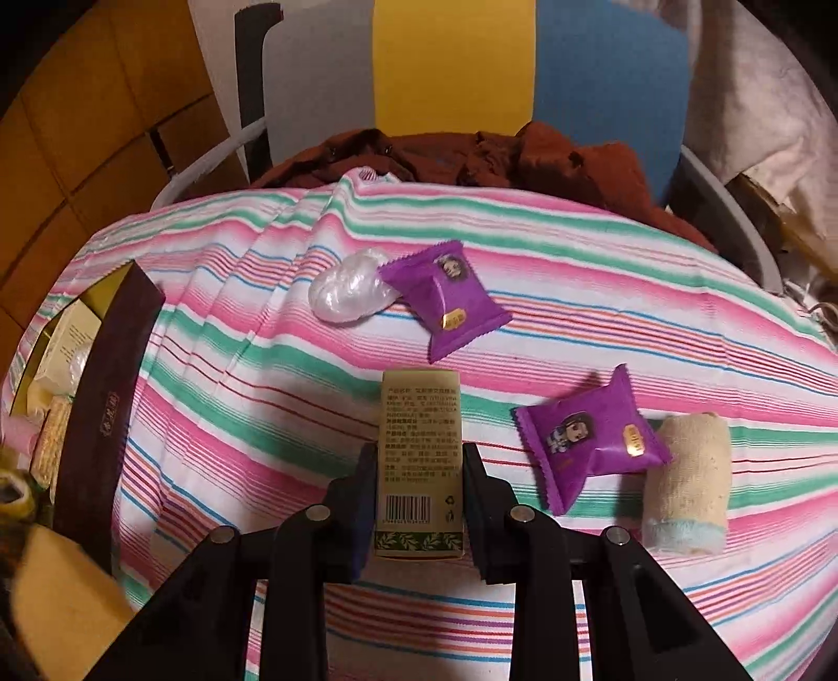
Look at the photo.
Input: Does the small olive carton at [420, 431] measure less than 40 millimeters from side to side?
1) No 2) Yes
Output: 2) Yes
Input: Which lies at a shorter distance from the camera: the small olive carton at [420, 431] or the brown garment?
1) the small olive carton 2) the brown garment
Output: 1) the small olive carton
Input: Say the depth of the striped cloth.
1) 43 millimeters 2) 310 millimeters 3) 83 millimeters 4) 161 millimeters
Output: 4) 161 millimeters
